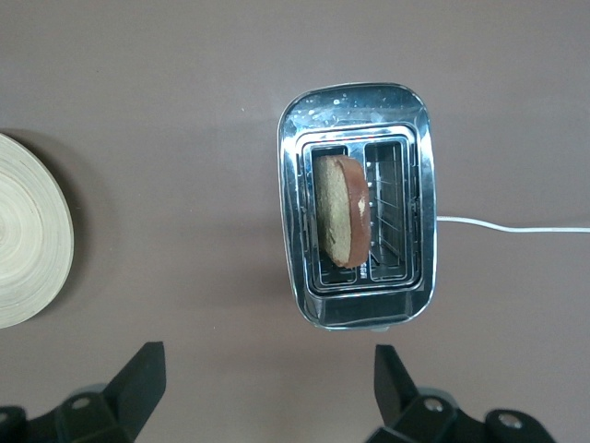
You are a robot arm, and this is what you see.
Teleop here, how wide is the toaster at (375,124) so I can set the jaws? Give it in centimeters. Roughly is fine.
16
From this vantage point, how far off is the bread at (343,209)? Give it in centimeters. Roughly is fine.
32
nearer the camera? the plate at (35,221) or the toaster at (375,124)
toaster
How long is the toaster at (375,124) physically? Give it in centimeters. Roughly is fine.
25
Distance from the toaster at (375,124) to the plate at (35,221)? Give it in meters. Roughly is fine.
0.51
